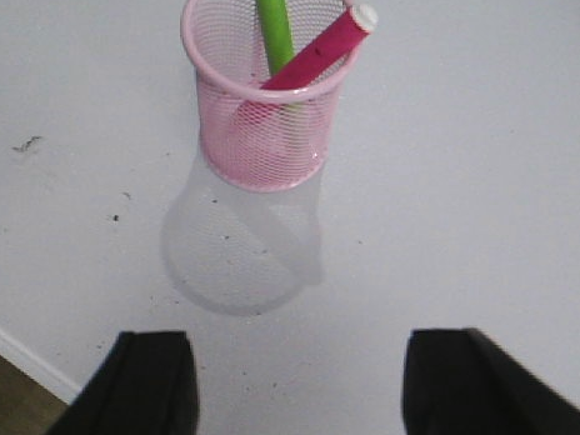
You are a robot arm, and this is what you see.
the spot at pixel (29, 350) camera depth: 0.32 m.
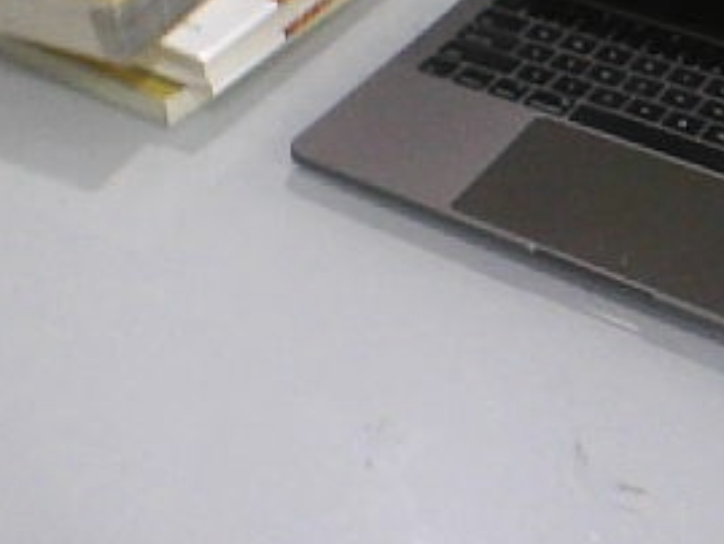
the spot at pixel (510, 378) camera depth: 0.51 m.
